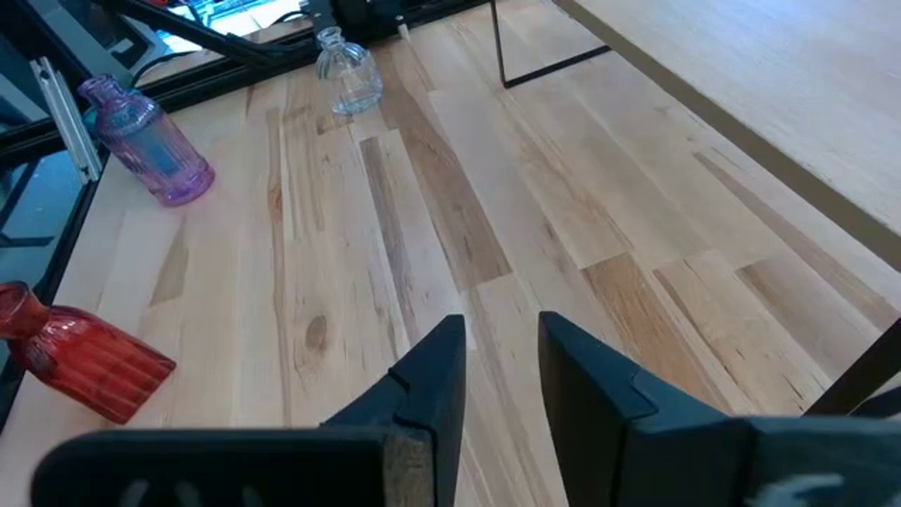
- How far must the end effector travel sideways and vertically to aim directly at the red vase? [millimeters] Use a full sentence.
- To face the red vase head-on, the hand should translate 255 mm to the left and 113 mm down.
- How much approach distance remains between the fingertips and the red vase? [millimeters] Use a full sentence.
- The gripper's remaining advance to be level with the red vase is 158 mm.
